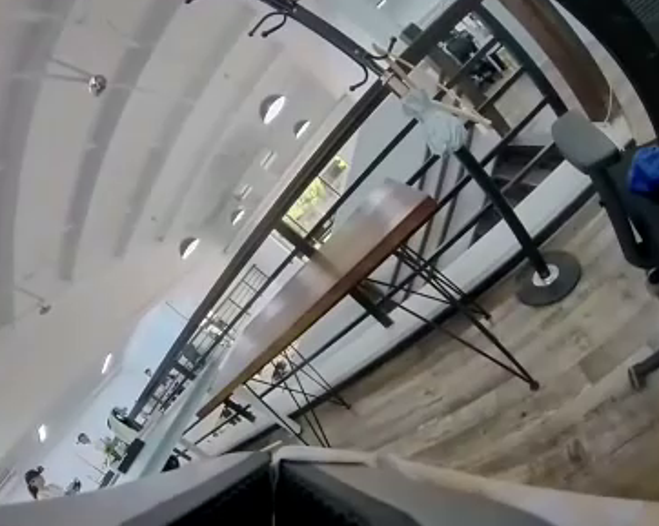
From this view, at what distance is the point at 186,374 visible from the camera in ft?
5.812

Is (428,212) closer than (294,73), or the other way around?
(428,212)

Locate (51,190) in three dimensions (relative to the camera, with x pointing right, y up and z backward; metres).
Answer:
(-3.432, 1.154, -2.505)

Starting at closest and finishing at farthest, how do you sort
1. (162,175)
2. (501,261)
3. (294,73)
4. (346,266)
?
(346,266), (501,261), (162,175), (294,73)

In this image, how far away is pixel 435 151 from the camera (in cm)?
84.2

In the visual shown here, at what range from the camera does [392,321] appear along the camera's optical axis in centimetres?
153.8

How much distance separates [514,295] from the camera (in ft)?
3.701

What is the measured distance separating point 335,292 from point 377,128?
228.7 centimetres

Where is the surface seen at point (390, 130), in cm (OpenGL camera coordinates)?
(55.2, 117.1, -244.1)

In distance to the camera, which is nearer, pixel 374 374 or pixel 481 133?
pixel 374 374

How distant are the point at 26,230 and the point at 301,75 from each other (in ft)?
17.458

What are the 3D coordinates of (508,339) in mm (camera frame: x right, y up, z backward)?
(709, -265, -995)

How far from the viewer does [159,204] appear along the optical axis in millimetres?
4728

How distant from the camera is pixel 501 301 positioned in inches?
45.72

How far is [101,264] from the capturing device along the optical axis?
4218 mm

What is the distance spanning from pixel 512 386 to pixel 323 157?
1152 mm

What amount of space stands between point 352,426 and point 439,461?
1.824ft

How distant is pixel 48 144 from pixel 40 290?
7.499 feet

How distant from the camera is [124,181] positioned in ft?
12.287

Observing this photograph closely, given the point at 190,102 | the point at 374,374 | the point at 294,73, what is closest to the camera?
the point at 374,374

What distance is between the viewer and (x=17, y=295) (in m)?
2.313

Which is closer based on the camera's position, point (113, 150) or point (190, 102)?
point (113, 150)

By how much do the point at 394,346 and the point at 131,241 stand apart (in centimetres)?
538.9
